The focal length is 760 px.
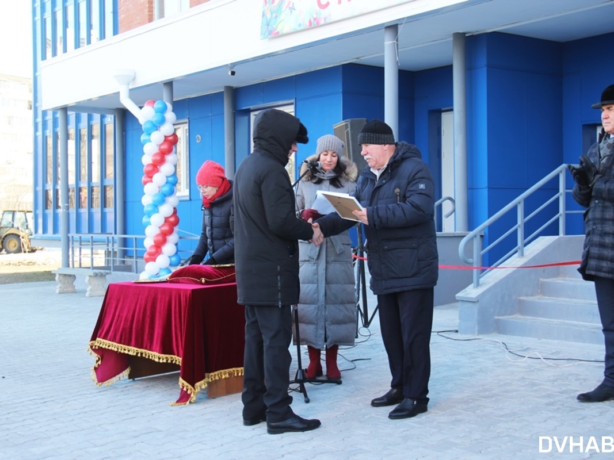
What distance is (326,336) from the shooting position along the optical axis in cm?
572

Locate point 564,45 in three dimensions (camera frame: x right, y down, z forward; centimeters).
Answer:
(383, -275, 1123)

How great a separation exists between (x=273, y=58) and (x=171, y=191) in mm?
2849

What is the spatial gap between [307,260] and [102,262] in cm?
1803

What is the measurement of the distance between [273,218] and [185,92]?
11.4 metres

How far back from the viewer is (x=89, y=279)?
14.0 m

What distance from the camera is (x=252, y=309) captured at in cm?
485

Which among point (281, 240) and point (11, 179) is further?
point (11, 179)

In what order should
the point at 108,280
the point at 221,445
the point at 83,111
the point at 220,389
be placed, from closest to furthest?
the point at 221,445
the point at 220,389
the point at 108,280
the point at 83,111

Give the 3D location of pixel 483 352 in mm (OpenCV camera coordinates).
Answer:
(1619, 1125, 6964)

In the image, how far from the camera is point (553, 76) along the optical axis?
11213 mm

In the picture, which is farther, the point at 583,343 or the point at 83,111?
the point at 83,111

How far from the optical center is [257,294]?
4.68 meters

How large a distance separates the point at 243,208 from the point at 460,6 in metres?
5.23

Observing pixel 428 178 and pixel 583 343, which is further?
pixel 583 343

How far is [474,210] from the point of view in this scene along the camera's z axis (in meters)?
10.8

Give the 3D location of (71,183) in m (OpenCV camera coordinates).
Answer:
(-6.46, -1.27, 20.90)

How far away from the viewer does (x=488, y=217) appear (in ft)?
34.8

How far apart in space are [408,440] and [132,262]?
12.5m

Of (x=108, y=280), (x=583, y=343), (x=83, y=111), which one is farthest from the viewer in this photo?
(x=83, y=111)

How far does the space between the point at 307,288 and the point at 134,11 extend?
12.7 meters

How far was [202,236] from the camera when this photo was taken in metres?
6.78

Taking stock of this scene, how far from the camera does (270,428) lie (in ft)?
15.2
